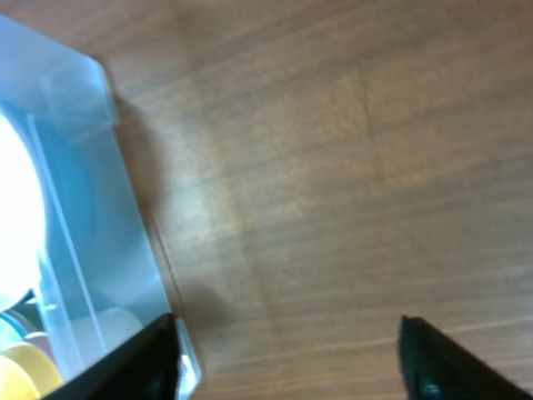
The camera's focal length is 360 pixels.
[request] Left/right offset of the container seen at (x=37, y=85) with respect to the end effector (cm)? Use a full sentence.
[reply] To line the gripper up with the container seen at (x=37, y=85), it needs to move 20.3 cm to the left.
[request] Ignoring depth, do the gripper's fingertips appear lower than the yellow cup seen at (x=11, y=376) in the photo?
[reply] No.
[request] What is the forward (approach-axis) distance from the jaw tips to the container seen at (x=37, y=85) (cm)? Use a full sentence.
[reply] Measured along the approach axis, the fingertips are short of the container seen at (x=37, y=85) by 21.2 cm.
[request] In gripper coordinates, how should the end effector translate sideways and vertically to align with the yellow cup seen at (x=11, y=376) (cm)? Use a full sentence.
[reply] It's 19.9 cm to the left and 14.3 cm down in the gripper's frame.
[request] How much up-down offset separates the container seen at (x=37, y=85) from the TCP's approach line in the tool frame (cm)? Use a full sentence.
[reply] The vertical component of the container seen at (x=37, y=85)'s offset from the gripper axis, in the wrist image, is 3.7 cm up.
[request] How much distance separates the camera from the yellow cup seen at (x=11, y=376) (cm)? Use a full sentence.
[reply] Judging by eye, the yellow cup seen at (x=11, y=376) is 24.7 cm from the camera.
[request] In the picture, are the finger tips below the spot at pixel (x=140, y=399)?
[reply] No.
